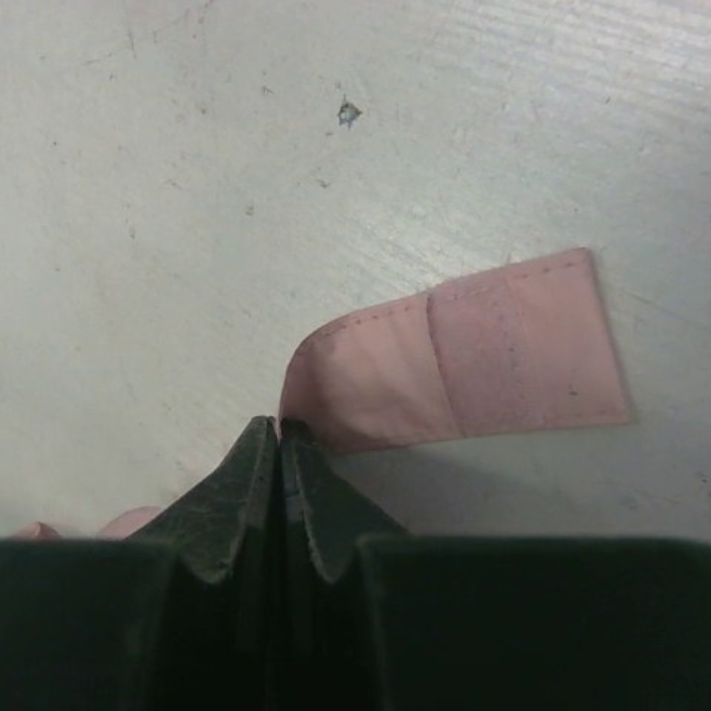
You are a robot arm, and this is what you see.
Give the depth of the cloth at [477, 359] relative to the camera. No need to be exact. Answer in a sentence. The z-distance from the camera to the cloth at [477, 359] is 12 cm.
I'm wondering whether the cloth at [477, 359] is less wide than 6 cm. yes
